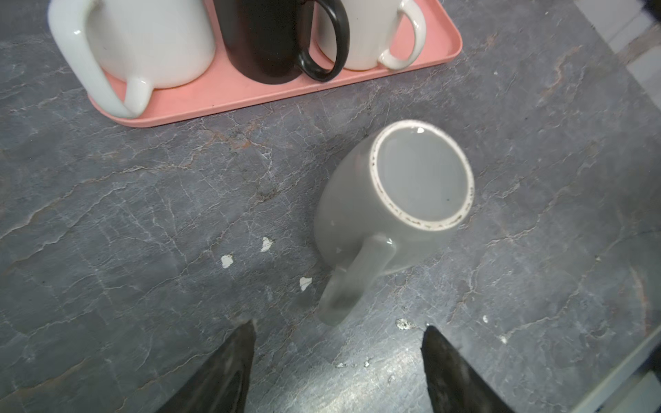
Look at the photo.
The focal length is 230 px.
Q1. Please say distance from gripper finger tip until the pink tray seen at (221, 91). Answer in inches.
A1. 8.4 inches.

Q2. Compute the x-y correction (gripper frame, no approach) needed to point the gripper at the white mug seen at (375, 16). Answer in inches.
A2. Right 1.3 inches, up 5.2 inches.

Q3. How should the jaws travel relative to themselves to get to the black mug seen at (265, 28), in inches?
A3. Left 2.1 inches, up 4.8 inches, forward 6.0 inches.

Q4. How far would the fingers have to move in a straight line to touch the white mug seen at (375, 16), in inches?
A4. 8.9 inches.

